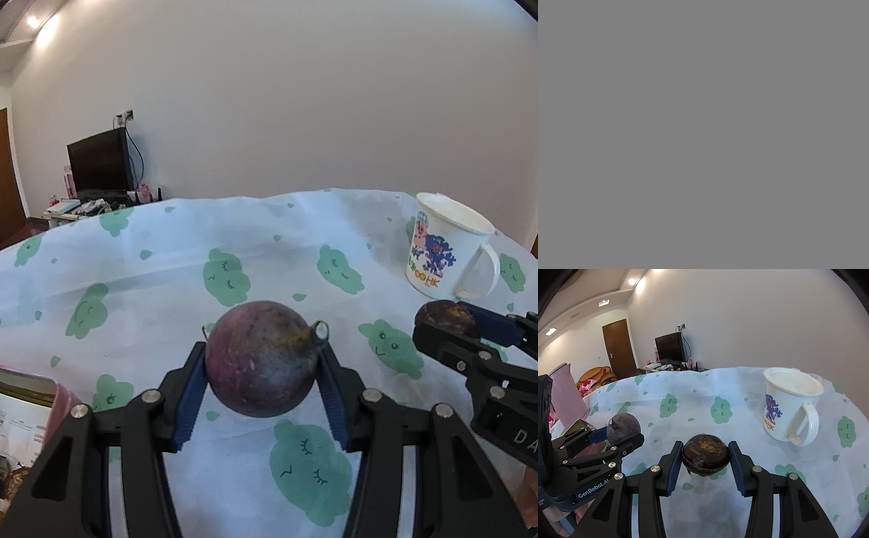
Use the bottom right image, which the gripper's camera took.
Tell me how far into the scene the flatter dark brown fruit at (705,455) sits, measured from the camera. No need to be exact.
I'd estimate 10 cm.
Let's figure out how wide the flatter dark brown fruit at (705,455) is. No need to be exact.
Maybe 4 cm.
